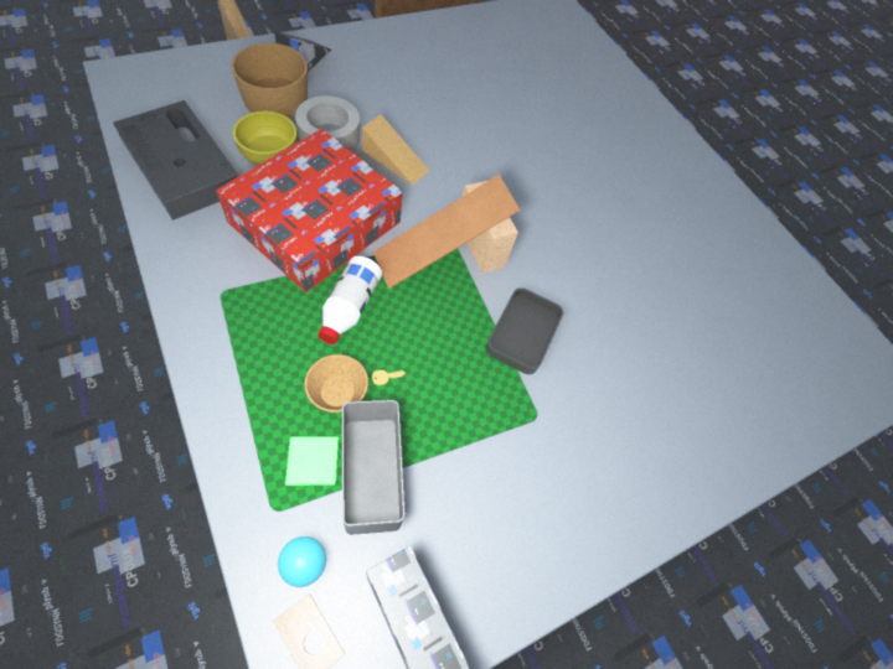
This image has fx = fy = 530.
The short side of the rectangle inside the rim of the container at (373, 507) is 2.7 in.
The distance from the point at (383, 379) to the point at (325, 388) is 3.3 in.
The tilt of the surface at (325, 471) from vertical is 90°.
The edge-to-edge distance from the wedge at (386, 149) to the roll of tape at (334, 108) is 0.5 in.
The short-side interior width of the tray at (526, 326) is 3.2 in.
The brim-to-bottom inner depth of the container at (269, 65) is 2.6 in.
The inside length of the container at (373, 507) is 5.9 in.
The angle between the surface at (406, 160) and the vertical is 66°.
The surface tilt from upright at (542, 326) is 90°.
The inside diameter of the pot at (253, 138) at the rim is 3.9 in.
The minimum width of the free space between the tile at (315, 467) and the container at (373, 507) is 0.3 in.
